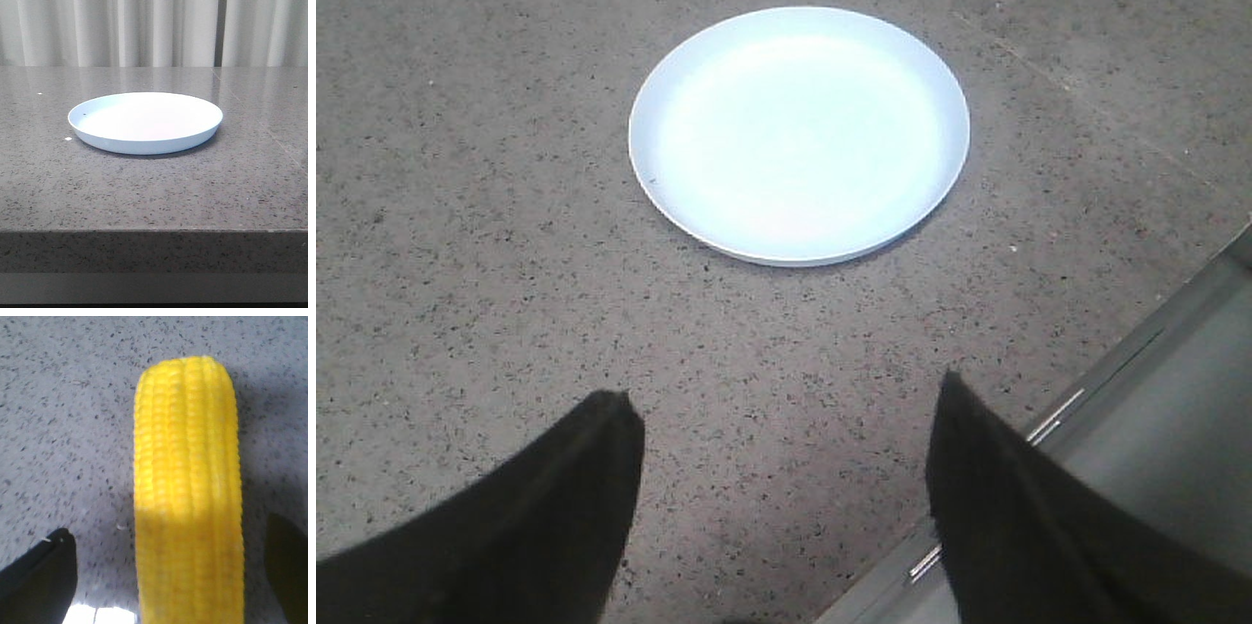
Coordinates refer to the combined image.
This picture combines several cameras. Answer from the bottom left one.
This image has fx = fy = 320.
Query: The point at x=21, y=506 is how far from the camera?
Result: ~175 mm
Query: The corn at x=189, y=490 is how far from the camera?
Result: ~130 mm
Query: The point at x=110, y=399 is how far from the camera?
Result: ~185 mm
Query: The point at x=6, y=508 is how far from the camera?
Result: ~175 mm
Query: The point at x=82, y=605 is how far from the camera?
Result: ~167 mm
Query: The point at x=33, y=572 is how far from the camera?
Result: ~86 mm
